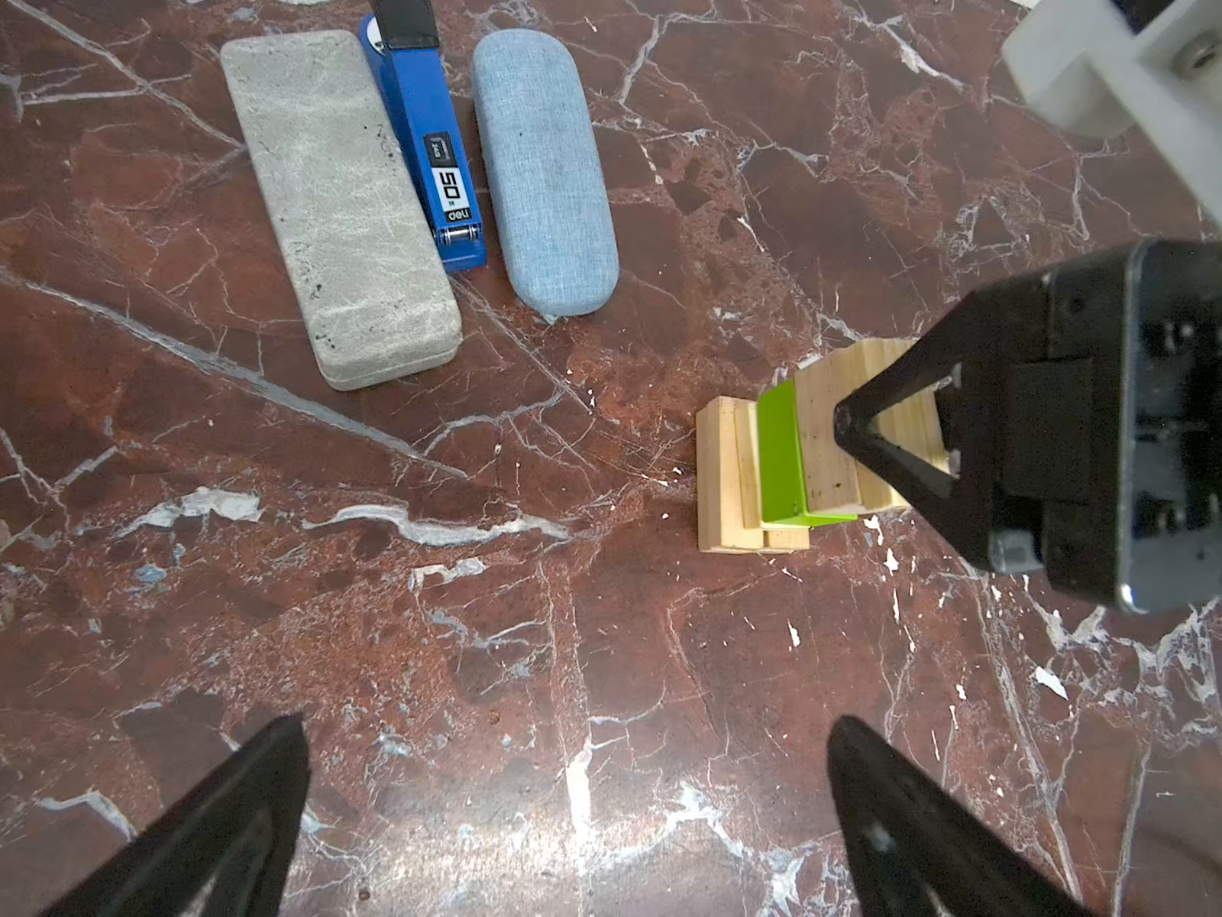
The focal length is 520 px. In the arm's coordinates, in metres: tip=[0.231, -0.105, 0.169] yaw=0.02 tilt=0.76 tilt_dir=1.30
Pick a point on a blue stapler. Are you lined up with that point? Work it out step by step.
Blue stapler: at (433, 159)
Where the gripper would land if it went straight down: (478, 659)
Error right in the image ≈ -0.035 m
Error up in the image ≈ 0.220 m
Image right, in the arm's axes = (cos(yaw), sin(yaw)) = (cos(0.02), sin(0.02)) = (1.000, 0.020)
Image up, in the arm's axes = (-sin(yaw), cos(yaw)) = (-0.020, 1.000)
Move = error right × image right + error up × image up = -0.035 × (1.000, 0.020) + 0.220 × (-0.020, 1.000) = (-0.039, 0.219) m
Goal = tip + move = (0.231, -0.105) + (-0.039, 0.219) = (0.192, 0.114) m
Length of the move = √((-0.039)² + 0.219²) = 0.222 m
Lined up (within 0.02 m)? 0.222 ≥ 0.02, so no
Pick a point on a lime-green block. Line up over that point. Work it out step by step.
Lime-green block: at (783, 457)
Where the gripper would land if it went straight down: (478, 659)
Error right in the image ≈ 0.131 m
Error up in the image ≈ 0.084 m
Image right, in the arm's axes = (cos(yaw), sin(yaw)) = (cos(0.02), sin(0.02)) = (1.000, 0.020)
Image up, in the arm's axes = (-sin(yaw), cos(yaw)) = (-0.020, 1.000)
Move = error right × image right + error up × image up = 0.131 × (1.000, 0.020) + 0.084 × (-0.020, 1.000) = (0.129, 0.087) m
Goal = tip + move = (0.231, -0.105) + (0.129, 0.087) = (0.360, -0.018) m
Length of the move = √(0.129² + 0.087²) = 0.156 m
Lined up already (within 0.02 m)? 0.156 ≥ 0.02, so no
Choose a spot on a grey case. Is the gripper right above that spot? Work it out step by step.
Grey case: at (344, 207)
Where the gripper would land if it went straight down: (478, 659)
Error right in the image ≈ -0.073 m
Error up in the image ≈ 0.192 m
Image right, in the arm's axes = (cos(yaw), sin(yaw)) = (cos(0.02), sin(0.02)) = (1.000, 0.020)
Image up, in the arm's axes = (-sin(yaw), cos(yaw)) = (-0.020, 1.000)
Move = error right × image right + error up × image up = -0.073 × (1.000, 0.020) + 0.192 × (-0.020, 1.000) = (-0.077, 0.191) m
Goal = tip + move = (0.231, -0.105) + (-0.077, 0.191) = (0.154, 0.086) m
Length of the move = √((-0.077)² + 0.191²) = 0.206 m
Lined up (within 0.02 m)? 0.206 ≥ 0.02, so no
